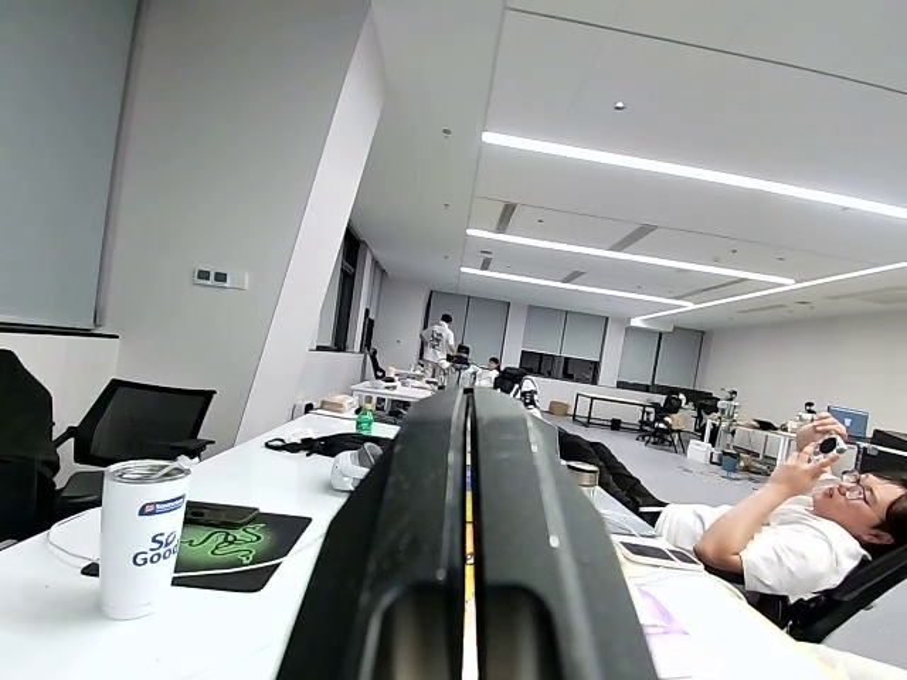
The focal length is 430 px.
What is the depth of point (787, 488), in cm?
111.1
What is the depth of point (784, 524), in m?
1.15
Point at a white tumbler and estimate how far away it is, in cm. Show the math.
Pixel: (143, 509)
Edge pixels: (134, 618), (148, 460)
Span in pixels = √((148 − 134)² + (618 − 460)²) = 159 px
True span ≈ 18.0 cm
Depth = focal length × true span / span in pixels = 430 × 18.0 / 159 = 48.7 cm
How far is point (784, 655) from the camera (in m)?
0.61
